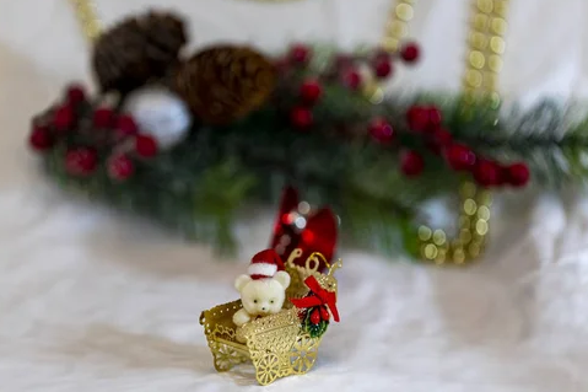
Tell me how wide the white teddy bear is.

roughly 0.7 in

Tell me how wide the pine cone at [226, 82] is.

roughly 1.8 in

Tell me how wide the silver ornament ball is.

roughly 1.3 in

what is distance of the silver ornament ball to the camera

Looks like 22.5 in.

Need the closer of the pine cone at [226, 82] and the red velvet ribbon bow at [318, 299] to the camera.

That's the red velvet ribbon bow.

How long is the white teddy bear, as best you can tell?

Looks like 1.2 in.

How far off is the white teddy bear from whoever took this picture?

Depth: 17.3 in.

